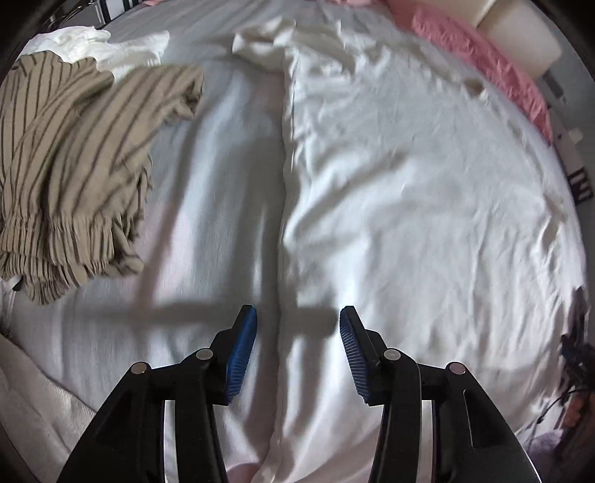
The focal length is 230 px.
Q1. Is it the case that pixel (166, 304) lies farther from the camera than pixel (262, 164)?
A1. no

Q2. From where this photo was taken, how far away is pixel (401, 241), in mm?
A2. 174

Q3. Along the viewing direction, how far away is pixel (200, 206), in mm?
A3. 148

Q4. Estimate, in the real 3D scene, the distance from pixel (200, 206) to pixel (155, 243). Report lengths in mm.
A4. 42

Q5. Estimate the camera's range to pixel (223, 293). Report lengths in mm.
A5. 139

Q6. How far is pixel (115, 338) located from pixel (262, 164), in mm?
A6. 169

